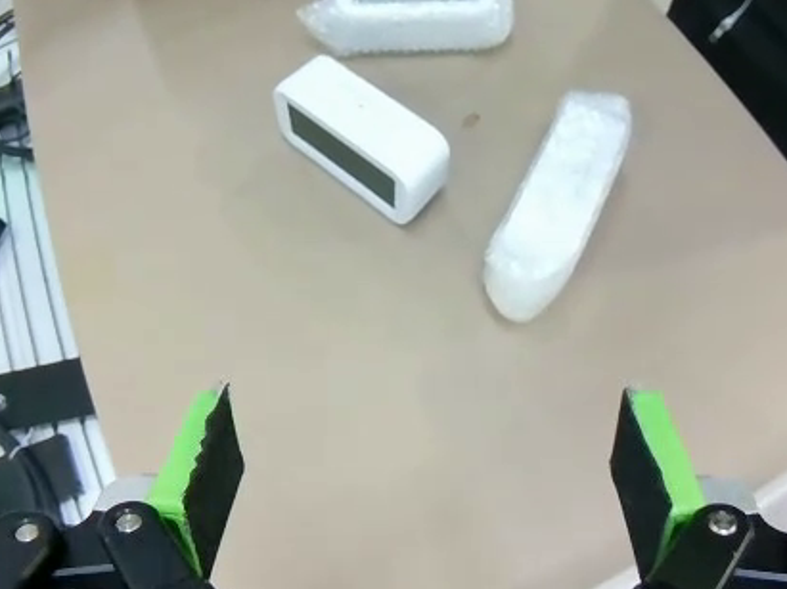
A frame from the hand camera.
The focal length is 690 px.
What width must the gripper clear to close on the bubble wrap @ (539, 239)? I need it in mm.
53 mm
